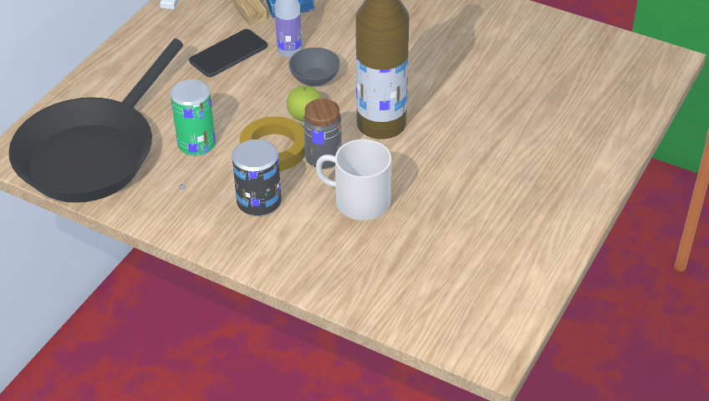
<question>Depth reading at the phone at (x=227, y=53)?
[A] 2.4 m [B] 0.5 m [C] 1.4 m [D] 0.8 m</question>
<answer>A</answer>
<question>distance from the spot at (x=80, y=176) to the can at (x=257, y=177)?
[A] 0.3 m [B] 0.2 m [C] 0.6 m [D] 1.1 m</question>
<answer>A</answer>
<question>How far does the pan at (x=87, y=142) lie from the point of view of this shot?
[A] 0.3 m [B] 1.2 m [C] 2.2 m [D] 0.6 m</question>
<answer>C</answer>
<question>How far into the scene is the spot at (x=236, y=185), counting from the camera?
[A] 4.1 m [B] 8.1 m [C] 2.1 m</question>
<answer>C</answer>
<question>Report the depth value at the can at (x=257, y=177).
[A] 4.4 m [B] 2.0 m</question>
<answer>B</answer>
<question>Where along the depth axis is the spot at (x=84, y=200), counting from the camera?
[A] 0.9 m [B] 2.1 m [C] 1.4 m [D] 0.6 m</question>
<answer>B</answer>
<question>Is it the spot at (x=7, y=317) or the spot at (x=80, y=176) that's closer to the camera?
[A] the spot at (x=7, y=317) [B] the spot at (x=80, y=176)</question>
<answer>B</answer>
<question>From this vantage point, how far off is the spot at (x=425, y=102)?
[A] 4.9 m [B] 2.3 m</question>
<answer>B</answer>
